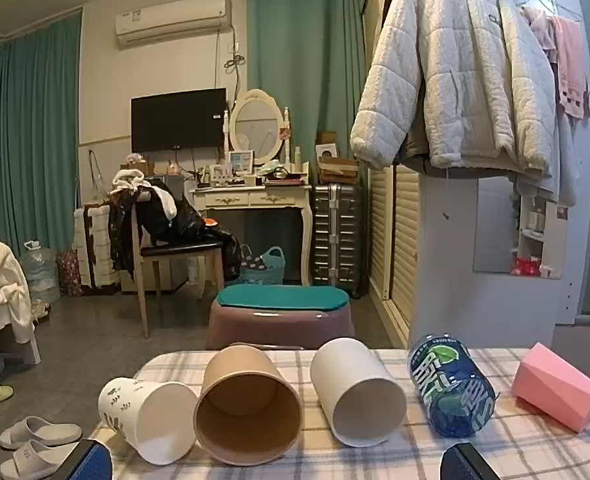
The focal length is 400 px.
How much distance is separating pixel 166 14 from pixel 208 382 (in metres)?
3.120

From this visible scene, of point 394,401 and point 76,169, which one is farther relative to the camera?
point 76,169

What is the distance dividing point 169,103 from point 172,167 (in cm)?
50.6

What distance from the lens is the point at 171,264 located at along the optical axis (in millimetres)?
2694

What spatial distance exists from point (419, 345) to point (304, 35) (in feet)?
9.293

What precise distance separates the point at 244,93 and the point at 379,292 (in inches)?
65.75

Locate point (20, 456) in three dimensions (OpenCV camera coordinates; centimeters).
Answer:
(-79.8, 57.7, 83.4)

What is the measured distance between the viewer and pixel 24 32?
2841 mm

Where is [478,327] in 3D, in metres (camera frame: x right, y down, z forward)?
(0.680, 0.293, 1.352)

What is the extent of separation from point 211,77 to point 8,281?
2.054 m

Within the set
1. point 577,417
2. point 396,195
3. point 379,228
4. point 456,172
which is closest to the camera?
point 577,417

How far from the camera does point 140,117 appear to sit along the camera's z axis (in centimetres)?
283.7

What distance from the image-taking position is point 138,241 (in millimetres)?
1849

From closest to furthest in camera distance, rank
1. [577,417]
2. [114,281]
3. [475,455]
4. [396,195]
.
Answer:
[475,455] < [577,417] < [396,195] < [114,281]

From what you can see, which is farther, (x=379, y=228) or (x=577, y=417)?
(x=379, y=228)

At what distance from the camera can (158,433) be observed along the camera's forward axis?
28.6cm

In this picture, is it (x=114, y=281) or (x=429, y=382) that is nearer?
(x=429, y=382)

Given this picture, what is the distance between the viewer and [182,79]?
9.294 feet

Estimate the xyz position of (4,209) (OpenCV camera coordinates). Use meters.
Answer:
(-2.703, -0.451, 3.097)

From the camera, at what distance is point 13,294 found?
1.400 m

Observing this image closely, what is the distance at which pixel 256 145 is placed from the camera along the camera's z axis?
2.803 meters

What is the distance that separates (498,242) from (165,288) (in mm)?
2065

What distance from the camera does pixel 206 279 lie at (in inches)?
111.16
